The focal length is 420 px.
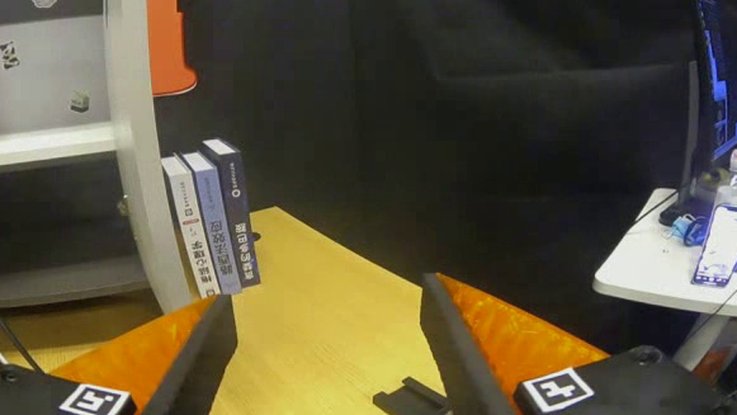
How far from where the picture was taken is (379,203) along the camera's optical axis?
1335 mm

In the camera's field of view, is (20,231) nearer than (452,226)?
Yes

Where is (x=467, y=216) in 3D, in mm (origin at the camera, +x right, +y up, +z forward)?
(297, -39, 1200)

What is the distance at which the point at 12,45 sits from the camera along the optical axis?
44.1 centimetres

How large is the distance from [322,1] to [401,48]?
283mm

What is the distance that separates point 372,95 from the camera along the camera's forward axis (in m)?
1.196

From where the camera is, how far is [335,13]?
1.063 m

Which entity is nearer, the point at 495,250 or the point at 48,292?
the point at 48,292

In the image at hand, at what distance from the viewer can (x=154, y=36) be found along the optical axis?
74.5cm

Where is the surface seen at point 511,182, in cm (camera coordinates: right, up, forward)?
(39.9, 6.4, 107.9)

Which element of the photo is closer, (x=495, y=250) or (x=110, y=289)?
(x=110, y=289)

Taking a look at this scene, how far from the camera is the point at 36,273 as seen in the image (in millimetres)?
484

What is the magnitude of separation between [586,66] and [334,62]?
0.715m

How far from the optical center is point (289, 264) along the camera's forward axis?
2.774ft

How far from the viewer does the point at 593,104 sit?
86.7cm

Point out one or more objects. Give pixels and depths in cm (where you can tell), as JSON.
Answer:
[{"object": "shelf", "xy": [36, 149], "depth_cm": 35.1}, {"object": "small white side table", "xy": [651, 276]}, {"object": "wooden desk", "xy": [289, 364], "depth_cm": 56.0}]

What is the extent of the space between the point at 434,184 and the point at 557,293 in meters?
0.545

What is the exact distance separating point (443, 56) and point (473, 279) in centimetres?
78.3
